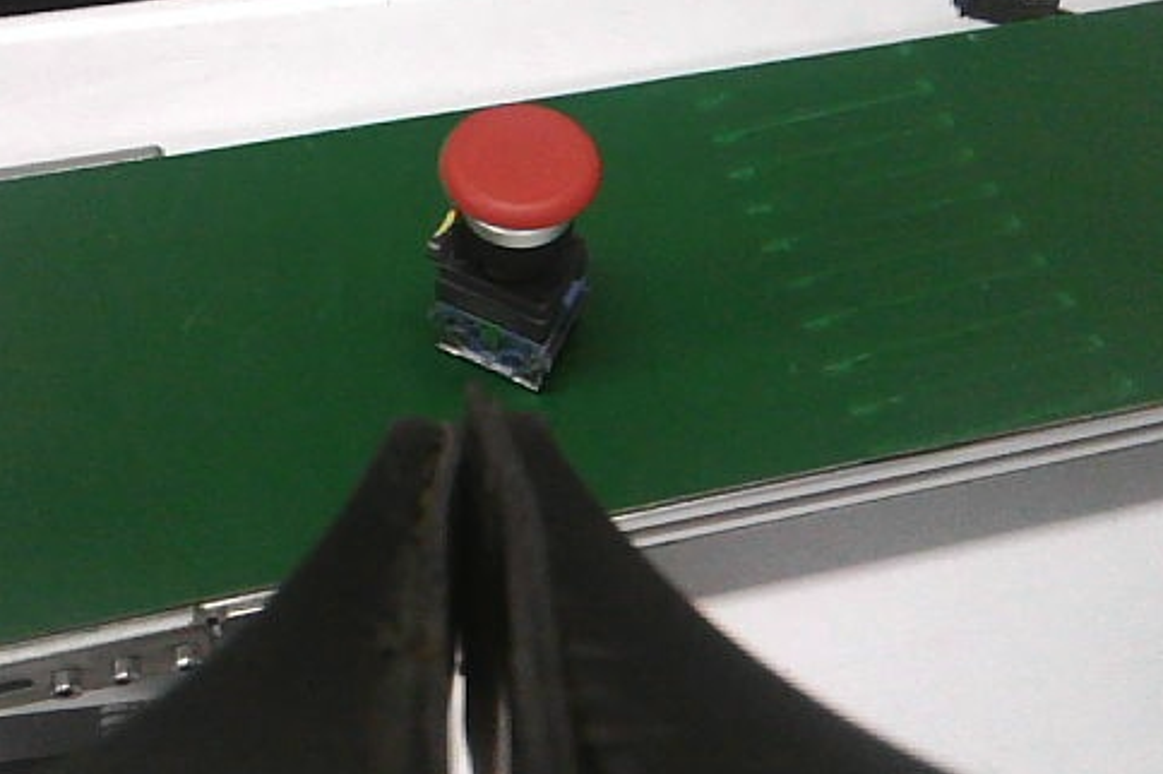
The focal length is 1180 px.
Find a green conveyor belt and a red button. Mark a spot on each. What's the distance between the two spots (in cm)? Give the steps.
Green conveyor belt: at (868, 253), depth ≈ 35.2 cm
Red button: at (520, 167), depth ≈ 27.9 cm
Gap in the image plane ≈ 11.0 cm
Depth gap = 35.2 - 27.9 = 7.3 cm
Distance = √(gap in the image plane² + depth gap²) = √(11.0² + 7.3²) = 13.2 cm
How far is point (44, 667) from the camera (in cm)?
27.9
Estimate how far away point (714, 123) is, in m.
0.38
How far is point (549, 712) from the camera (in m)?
0.07
